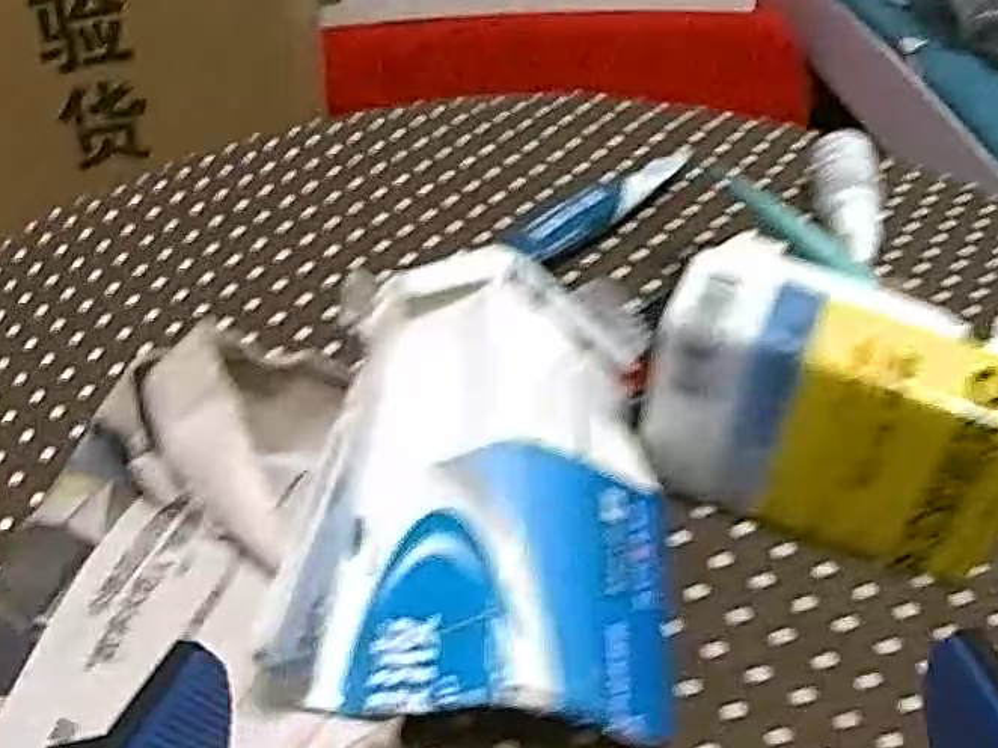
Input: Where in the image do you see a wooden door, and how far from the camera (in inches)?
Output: I don't see the wooden door anywhere in the frame.
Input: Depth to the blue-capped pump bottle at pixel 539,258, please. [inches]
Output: I don't see a blue-capped pump bottle.
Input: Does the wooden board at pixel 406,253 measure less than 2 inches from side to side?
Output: I'd need a view that shows the wooden board, and this one doesn't.
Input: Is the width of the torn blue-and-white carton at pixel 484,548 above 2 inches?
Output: Yep.
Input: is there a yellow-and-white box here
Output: Yep.
